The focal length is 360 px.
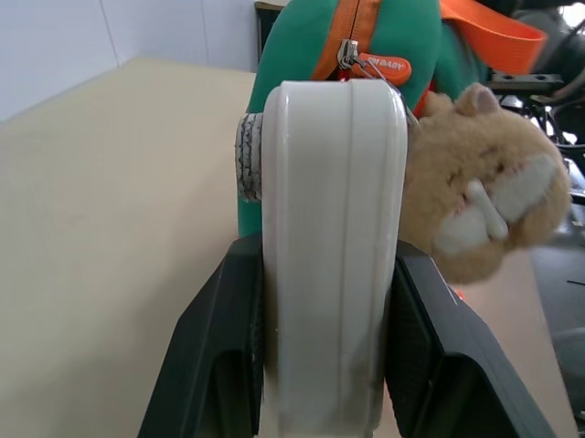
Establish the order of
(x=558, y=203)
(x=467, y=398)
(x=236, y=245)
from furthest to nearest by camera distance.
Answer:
1. (x=558, y=203)
2. (x=236, y=245)
3. (x=467, y=398)

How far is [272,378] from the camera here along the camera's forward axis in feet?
0.249

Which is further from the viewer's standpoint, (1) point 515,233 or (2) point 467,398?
(1) point 515,233

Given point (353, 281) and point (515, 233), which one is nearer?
point (353, 281)

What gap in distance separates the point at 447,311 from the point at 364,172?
0.092 ft

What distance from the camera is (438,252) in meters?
0.142

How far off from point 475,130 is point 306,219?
3.96 inches

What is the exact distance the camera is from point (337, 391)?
75mm

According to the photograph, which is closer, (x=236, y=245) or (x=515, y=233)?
(x=236, y=245)

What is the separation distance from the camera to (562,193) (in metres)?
0.132

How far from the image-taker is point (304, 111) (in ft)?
0.220

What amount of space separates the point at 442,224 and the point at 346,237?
0.085 meters

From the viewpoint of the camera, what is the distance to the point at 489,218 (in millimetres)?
135

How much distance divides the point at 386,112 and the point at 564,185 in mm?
106

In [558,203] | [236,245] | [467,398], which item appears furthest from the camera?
[558,203]

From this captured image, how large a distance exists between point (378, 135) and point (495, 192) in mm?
91

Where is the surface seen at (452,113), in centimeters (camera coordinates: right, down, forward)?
(6.3, -4.2, 14.2)

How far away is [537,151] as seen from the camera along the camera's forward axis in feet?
0.429

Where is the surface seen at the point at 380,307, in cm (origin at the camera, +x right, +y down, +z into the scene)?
(1.7, 1.7, 7.0)

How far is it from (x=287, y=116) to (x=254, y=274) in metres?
0.030

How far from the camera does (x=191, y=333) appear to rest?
0.061 metres

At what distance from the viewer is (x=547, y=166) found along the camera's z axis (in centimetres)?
13.0

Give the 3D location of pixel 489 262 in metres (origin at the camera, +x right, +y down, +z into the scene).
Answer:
(0.077, 0.017, 0.140)
